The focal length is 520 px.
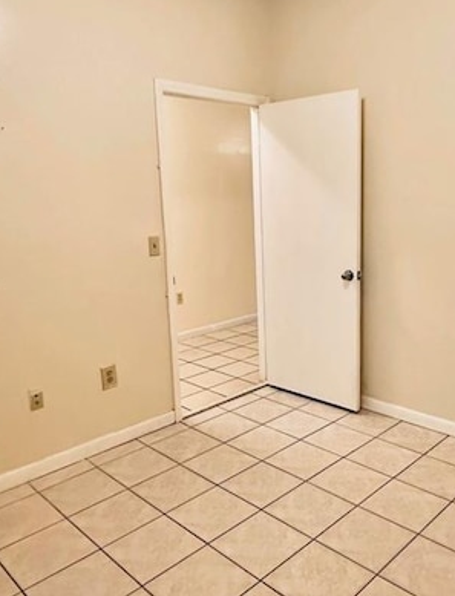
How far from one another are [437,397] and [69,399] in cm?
203

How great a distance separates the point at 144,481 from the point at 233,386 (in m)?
1.29

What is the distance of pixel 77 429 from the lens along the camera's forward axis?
9.67 feet

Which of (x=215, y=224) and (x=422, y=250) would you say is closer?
(x=422, y=250)

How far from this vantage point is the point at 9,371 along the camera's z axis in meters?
2.72

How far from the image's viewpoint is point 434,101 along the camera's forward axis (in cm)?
259

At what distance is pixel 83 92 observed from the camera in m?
2.76

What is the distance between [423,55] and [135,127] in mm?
1620

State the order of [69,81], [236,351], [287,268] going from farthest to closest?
1. [236,351]
2. [287,268]
3. [69,81]

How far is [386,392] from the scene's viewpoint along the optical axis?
10.2 ft

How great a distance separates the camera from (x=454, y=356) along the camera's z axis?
272 cm

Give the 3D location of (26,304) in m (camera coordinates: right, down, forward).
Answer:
(-0.98, 0.02, 2.73)

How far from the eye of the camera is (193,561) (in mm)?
2042

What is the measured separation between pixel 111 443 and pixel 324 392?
134 cm

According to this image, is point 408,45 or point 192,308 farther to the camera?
point 192,308

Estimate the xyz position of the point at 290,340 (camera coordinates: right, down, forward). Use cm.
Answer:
(45, 28, 353)

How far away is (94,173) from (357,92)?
1540 mm

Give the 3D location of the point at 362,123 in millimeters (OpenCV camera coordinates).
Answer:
(807, -1038, 2937)

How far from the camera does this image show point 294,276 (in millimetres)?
3409

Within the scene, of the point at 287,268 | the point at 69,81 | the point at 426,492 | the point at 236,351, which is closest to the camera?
the point at 426,492

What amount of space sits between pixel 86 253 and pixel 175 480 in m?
1.27

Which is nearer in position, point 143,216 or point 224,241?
point 143,216

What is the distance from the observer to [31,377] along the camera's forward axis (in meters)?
2.78
